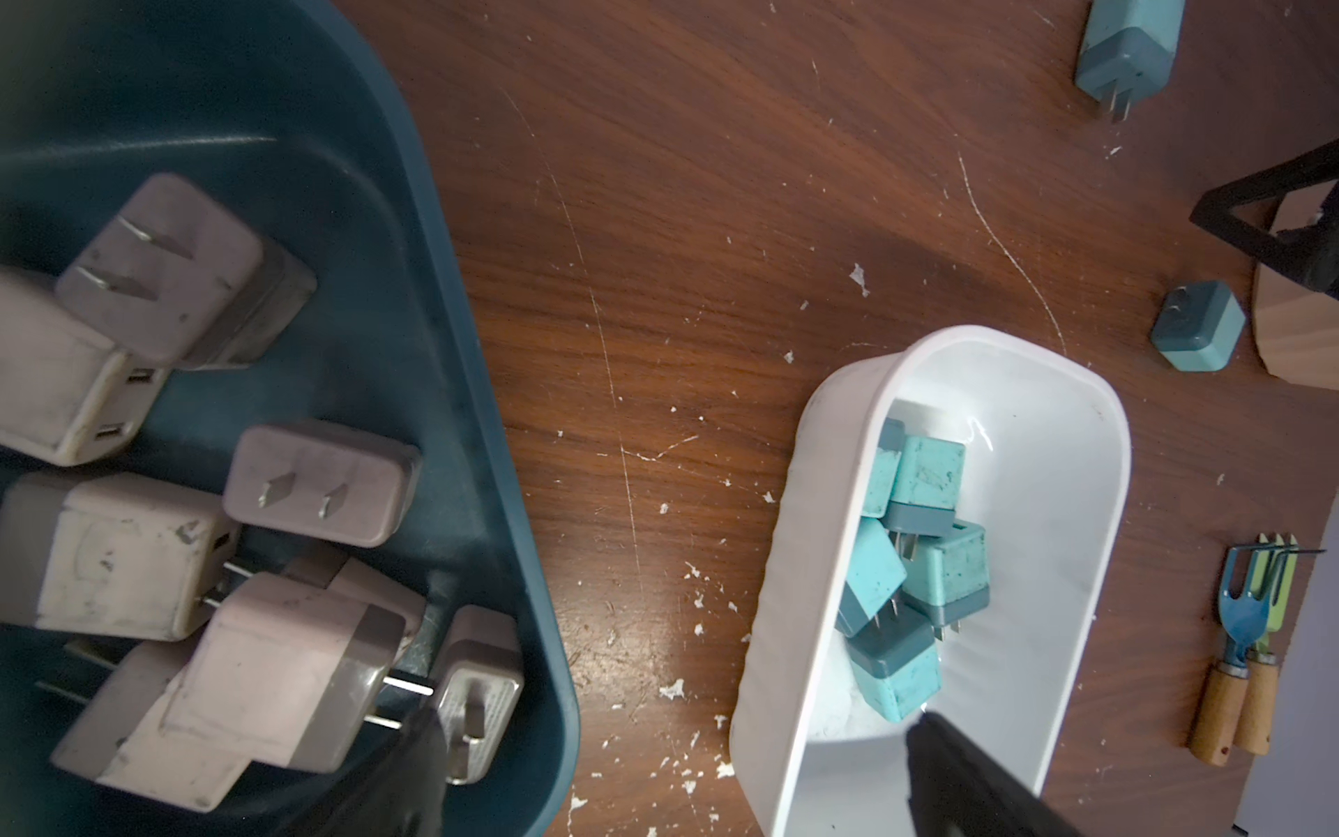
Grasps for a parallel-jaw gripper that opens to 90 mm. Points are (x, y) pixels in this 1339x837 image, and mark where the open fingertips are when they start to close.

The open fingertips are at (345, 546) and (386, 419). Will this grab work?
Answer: Yes

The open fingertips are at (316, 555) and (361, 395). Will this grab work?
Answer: Yes

